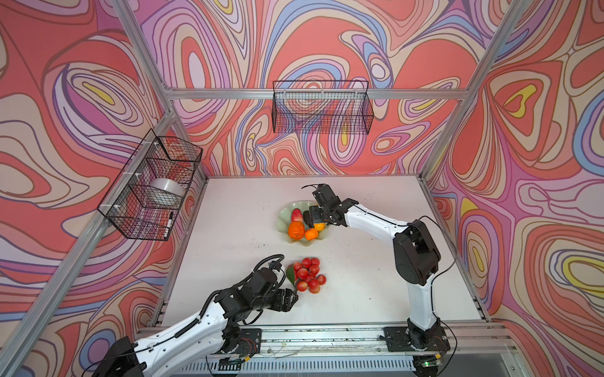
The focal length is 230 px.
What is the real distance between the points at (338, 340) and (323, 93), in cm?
89.1
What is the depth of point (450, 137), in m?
1.067
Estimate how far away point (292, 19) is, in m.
0.769
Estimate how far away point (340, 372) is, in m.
0.701
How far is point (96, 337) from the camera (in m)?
0.610
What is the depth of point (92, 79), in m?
0.618
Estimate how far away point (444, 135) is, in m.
1.073
